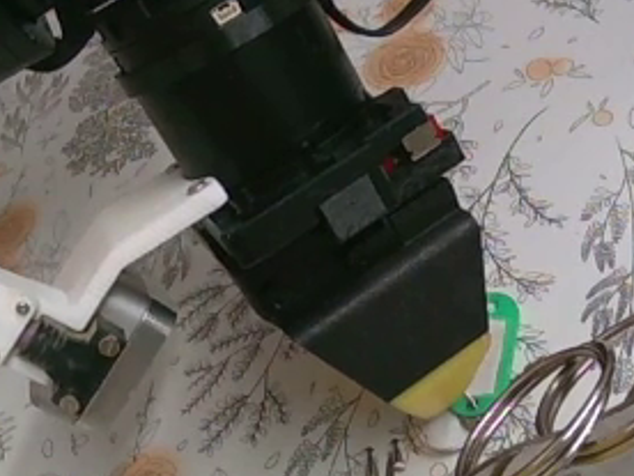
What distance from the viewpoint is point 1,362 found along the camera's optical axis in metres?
0.220

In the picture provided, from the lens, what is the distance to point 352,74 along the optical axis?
243 millimetres

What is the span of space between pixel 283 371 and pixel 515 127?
0.137 meters

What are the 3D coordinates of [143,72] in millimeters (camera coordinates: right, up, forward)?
(-43, 42, 228)

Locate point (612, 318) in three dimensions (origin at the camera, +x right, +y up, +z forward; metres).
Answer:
(0.098, -0.027, 0.292)

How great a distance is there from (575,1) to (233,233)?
256 mm

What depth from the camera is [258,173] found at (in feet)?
0.767

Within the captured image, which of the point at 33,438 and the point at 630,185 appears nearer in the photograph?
the point at 630,185

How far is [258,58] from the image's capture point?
0.225 metres

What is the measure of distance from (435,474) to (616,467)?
0.183m

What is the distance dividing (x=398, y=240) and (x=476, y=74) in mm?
176

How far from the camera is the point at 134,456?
32.3cm

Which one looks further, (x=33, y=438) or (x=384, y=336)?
(x=33, y=438)

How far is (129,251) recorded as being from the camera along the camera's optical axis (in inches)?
9.06

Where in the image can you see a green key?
(495, 355)

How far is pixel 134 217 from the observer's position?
9.25 inches

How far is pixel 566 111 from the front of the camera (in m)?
0.359

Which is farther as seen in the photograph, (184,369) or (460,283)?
(184,369)
